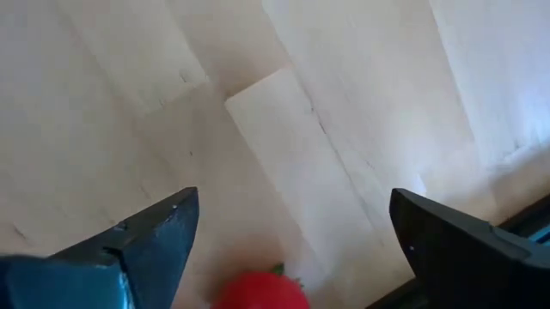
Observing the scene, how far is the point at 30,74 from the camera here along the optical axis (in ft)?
0.489

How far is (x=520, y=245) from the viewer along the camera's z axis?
0.209 feet

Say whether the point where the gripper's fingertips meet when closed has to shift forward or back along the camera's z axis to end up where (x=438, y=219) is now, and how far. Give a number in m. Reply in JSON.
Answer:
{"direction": "back", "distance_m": 0.024}

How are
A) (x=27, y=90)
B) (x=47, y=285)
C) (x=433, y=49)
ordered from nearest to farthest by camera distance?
1. (x=47, y=285)
2. (x=27, y=90)
3. (x=433, y=49)

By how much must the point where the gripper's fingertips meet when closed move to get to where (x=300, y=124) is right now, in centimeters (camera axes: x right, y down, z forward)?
(0.6, -3.7, 6.3)

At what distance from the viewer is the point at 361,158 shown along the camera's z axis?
182 millimetres

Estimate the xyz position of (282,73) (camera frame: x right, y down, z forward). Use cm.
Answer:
(0.5, -4.8, 16.5)

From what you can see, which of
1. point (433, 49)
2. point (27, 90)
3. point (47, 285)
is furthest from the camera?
point (433, 49)

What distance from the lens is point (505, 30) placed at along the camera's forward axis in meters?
0.177

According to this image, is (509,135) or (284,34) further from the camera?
(509,135)

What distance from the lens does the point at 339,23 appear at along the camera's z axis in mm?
164

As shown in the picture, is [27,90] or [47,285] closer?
[47,285]

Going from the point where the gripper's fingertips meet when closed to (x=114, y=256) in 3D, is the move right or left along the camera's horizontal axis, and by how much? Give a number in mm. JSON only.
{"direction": "left", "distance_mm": 44}

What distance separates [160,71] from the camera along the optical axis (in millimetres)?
157

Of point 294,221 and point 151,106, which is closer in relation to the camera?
point 151,106

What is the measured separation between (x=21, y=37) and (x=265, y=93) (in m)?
0.131

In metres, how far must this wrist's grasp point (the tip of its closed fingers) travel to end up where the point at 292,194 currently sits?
0.072

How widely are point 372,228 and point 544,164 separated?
5.34 inches

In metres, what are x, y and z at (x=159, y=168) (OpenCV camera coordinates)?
(-0.069, 0.009, 0.167)

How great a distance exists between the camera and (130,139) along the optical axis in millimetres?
162

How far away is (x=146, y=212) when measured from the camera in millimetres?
81

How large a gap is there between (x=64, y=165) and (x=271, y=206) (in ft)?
0.409

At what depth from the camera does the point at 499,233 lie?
0.069m

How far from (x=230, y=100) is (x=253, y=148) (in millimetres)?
32

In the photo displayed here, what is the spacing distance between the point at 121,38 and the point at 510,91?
246 mm

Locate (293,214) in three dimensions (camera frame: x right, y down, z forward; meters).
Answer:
(0.013, 0.040, 0.184)
